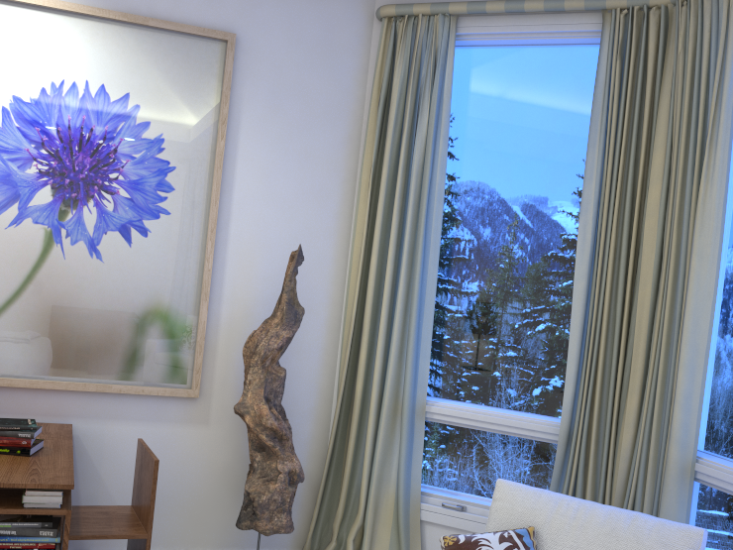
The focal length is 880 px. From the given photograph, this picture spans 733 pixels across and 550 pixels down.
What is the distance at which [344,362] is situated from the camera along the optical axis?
3620 millimetres

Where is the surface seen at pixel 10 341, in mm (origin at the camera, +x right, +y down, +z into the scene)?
(-1347, 251, 3282)

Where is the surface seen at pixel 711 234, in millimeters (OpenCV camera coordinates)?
(1122, -131, 2885)

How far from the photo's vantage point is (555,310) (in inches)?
135

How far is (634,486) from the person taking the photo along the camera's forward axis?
306cm

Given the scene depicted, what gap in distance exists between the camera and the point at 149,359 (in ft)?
11.3

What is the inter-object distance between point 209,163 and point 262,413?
1.02m

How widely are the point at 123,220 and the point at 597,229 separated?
1.81m

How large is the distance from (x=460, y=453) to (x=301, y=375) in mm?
730

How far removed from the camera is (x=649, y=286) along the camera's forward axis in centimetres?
311

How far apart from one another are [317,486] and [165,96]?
1.72 meters

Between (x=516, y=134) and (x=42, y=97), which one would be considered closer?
(x=42, y=97)

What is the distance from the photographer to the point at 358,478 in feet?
11.8

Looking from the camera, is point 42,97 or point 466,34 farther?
point 466,34

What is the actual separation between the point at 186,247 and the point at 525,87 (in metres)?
1.49

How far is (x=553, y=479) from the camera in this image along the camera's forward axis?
3261mm

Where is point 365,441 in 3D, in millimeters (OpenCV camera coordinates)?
(-6, 688, 3607)

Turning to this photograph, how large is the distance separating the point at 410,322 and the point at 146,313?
1049 millimetres

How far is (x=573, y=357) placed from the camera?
10.7ft

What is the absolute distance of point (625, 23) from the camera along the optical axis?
325 cm
